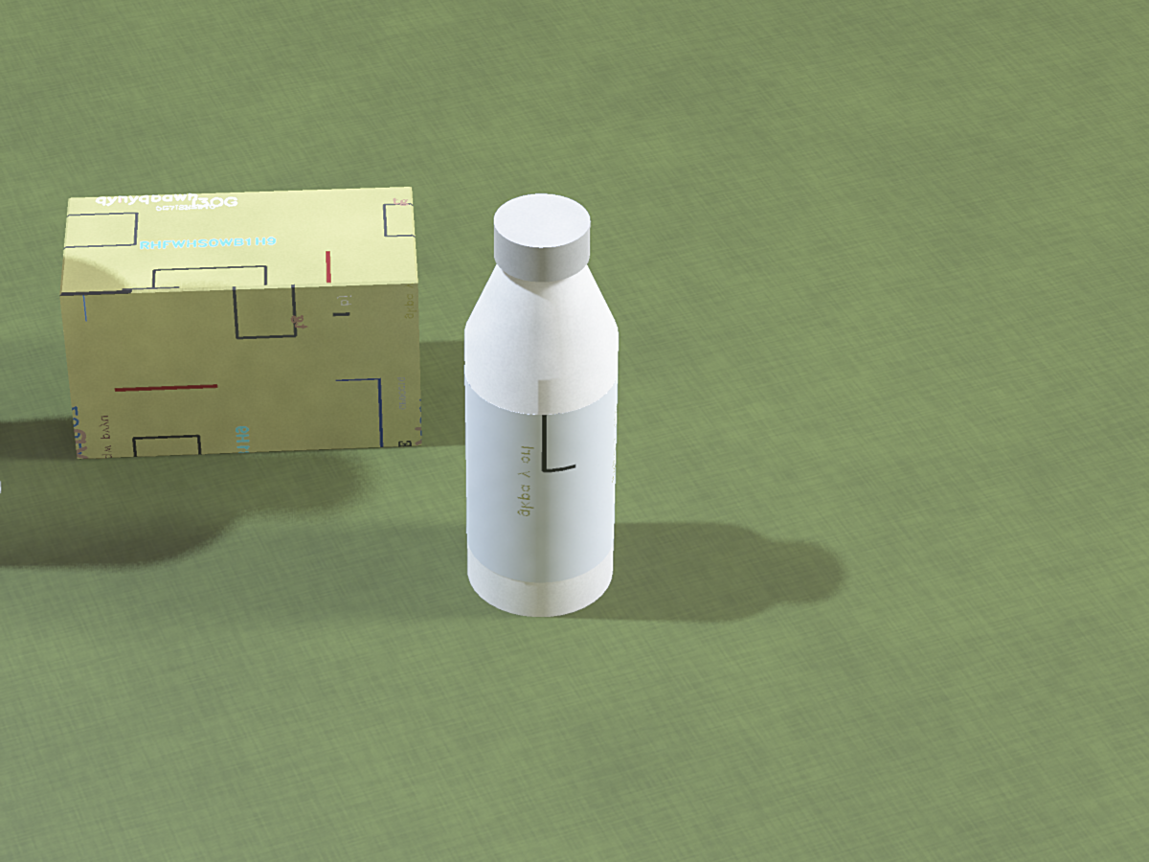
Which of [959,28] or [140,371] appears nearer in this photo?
[140,371]

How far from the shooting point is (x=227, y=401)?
1096mm

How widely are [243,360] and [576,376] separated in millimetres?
153

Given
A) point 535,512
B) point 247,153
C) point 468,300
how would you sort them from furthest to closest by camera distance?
point 247,153 > point 468,300 > point 535,512

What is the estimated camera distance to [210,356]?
108.3 cm

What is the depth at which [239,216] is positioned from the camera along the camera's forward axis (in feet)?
3.61

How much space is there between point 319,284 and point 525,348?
0.12 metres

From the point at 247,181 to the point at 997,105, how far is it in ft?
1.03

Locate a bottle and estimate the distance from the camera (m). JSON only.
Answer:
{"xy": [540, 417], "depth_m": 0.991}

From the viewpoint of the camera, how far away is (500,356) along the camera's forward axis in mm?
984

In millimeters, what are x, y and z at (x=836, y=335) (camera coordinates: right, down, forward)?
(98, -36, 1171)

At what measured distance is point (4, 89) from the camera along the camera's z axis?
1.30 metres

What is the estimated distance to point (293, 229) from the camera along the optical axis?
1.09m

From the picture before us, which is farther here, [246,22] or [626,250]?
[246,22]

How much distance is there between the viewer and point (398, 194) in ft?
3.65

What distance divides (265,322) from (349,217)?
53 millimetres

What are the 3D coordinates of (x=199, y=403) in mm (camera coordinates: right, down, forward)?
(-131, -10, 1095)

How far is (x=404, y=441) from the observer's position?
3.649ft
